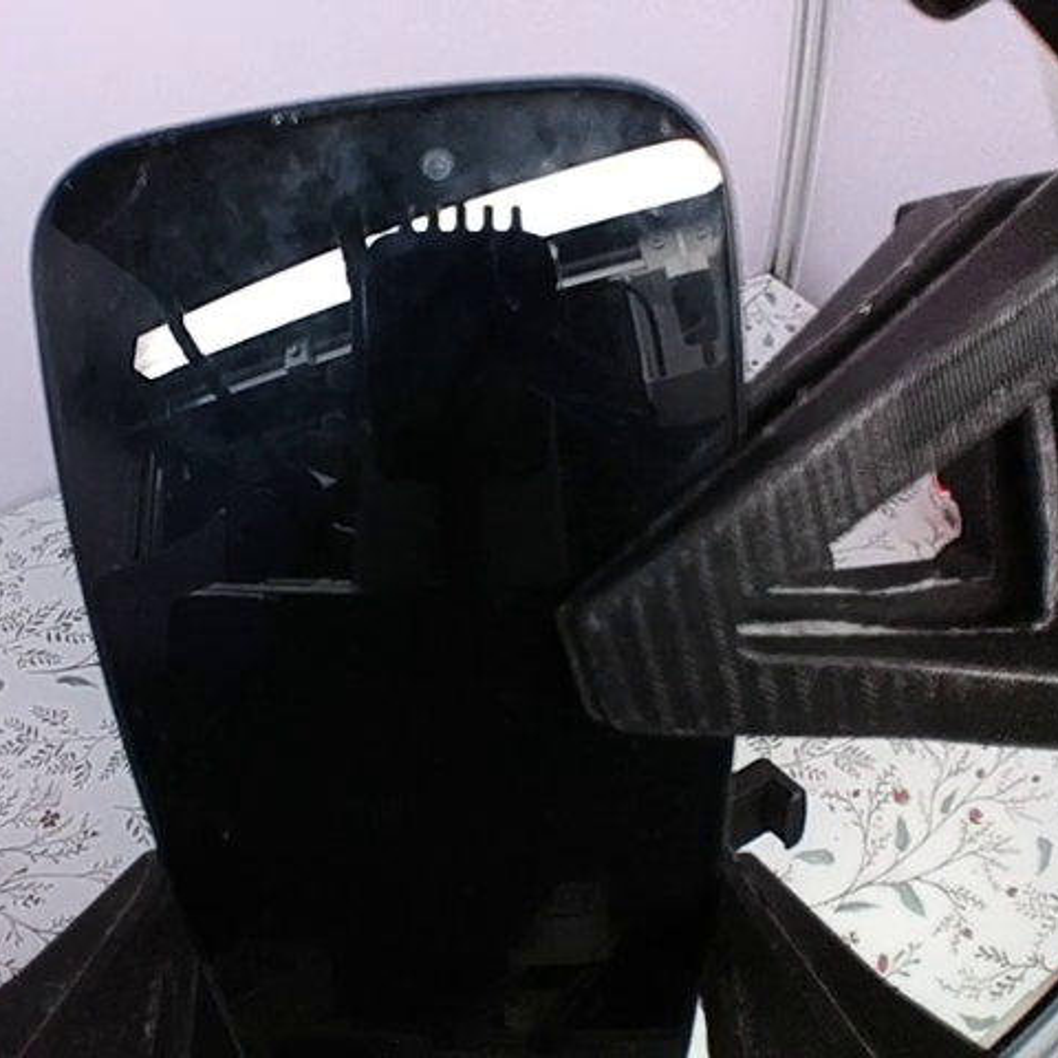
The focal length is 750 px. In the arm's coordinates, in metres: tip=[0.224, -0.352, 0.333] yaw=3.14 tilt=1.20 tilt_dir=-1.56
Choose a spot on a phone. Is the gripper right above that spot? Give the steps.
Phone: at (386, 554)
Spot straight below the gripper: (447, 898)
Gap right in the picture: about -0.003 m
Gap up in the picture: about 0.021 m
Picture right, in the arm's axes = (cos(yaw), sin(yaw)) = (cos(3.14), sin(3.14)) = (-1.000, 0.002)
Picture up, in the arm's axes = (-sin(yaw), cos(yaw)) = (-0.002, -1.000)
Move = gap right * picture right + gap up * picture up = -0.003 * (-1.000, 0.002) + 0.021 * (-0.002, -1.000) = (0.003, -0.021) m
Goal = tip + move = (0.224, -0.352) + (0.003, -0.021) = (0.227, -0.373) m
Length of the move = sqrt(0.003^2 + (-0.021)^2) = 0.021 m
Lined up (within 0.02 m)? 0.021 >= 0.02, so no
